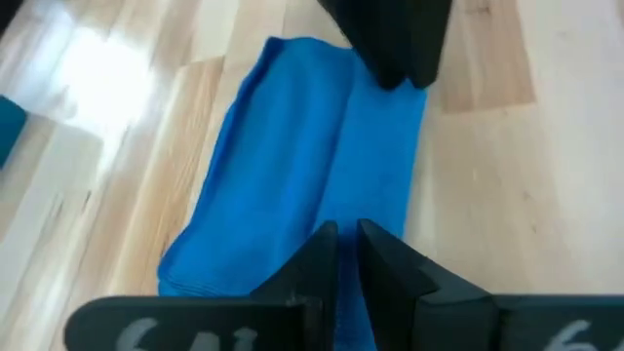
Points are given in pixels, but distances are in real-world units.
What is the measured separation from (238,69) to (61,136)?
0.177 m

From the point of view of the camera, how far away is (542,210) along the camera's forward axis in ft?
0.387

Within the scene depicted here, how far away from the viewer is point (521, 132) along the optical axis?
0.130 metres

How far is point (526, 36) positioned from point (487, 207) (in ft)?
0.278

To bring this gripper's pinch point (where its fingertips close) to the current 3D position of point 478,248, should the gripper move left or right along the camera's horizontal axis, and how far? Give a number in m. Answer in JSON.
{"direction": "right", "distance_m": 0.052}

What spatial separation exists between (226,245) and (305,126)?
0.068 meters

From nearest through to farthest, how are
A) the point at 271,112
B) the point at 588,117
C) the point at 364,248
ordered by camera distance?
the point at 364,248 → the point at 588,117 → the point at 271,112

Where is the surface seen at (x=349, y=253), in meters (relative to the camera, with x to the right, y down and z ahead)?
(0.013, 0.029, 0.121)

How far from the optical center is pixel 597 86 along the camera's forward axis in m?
0.127

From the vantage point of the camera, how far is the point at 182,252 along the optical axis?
5.96 inches

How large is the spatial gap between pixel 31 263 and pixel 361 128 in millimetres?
240

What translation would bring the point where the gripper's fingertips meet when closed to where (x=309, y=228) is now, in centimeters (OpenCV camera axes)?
(-1.2, 0.2, 2.5)

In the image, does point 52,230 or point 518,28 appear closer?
point 518,28

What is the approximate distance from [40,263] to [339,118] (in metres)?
0.223

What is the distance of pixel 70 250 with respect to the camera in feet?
0.670

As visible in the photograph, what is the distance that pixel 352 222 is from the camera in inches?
5.02

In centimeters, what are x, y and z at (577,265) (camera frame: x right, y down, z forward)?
(9.1, 3.0, 10.8)

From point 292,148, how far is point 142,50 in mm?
206

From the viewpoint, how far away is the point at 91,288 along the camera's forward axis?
184 millimetres

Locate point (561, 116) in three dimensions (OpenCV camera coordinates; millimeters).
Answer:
(100, -26, 127)

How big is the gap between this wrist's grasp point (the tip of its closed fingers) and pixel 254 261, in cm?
4.8

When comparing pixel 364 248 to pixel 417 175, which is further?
pixel 417 175

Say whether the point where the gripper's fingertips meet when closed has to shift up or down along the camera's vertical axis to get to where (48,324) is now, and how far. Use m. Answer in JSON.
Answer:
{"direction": "down", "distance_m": 0.067}

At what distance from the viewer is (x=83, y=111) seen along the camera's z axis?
0.883 ft

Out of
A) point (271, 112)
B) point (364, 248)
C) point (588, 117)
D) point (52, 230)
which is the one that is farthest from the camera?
point (52, 230)

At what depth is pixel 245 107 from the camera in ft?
0.592
